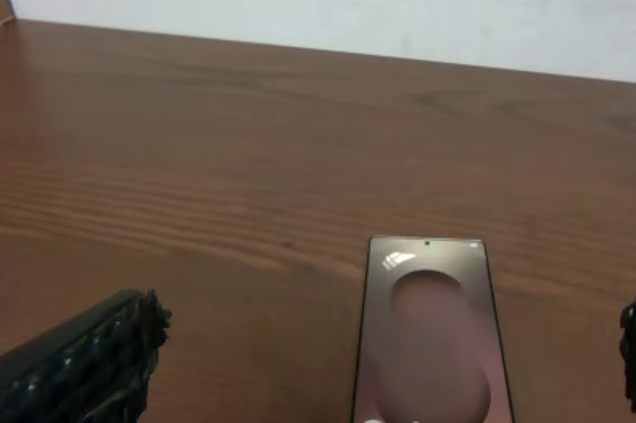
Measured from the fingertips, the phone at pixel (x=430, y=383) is 7.5 in away.
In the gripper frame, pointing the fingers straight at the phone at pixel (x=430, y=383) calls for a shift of 0.7 in right and 6.1 in down.
